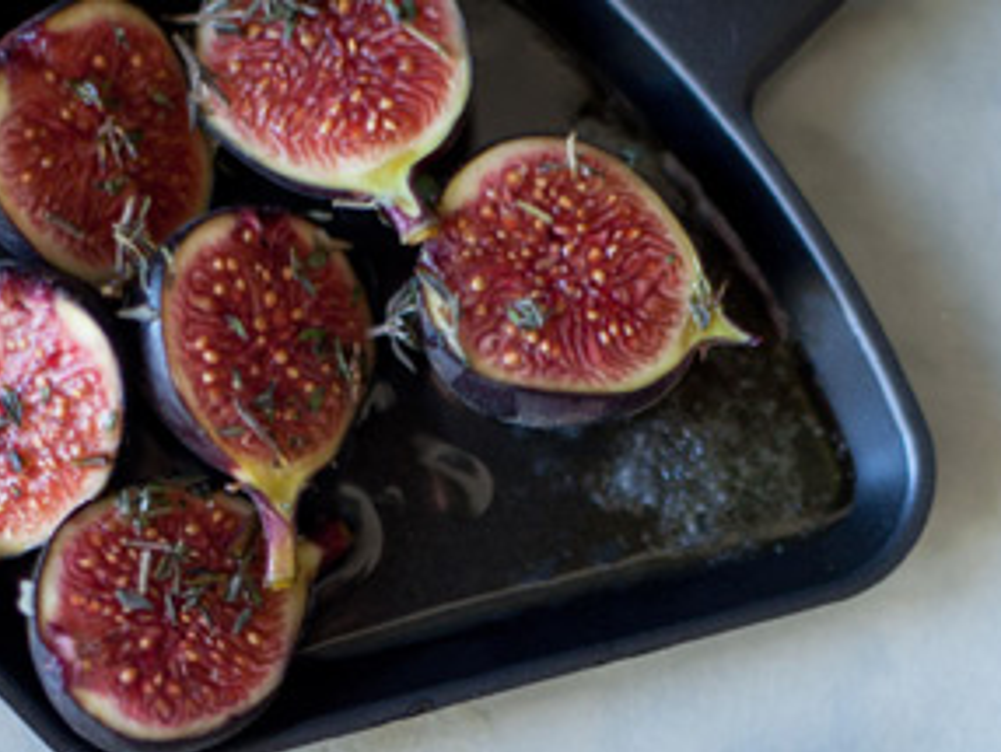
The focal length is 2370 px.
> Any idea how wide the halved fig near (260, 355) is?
Roughly 2.6 cm.
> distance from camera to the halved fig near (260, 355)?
Roughly 27.5 cm.
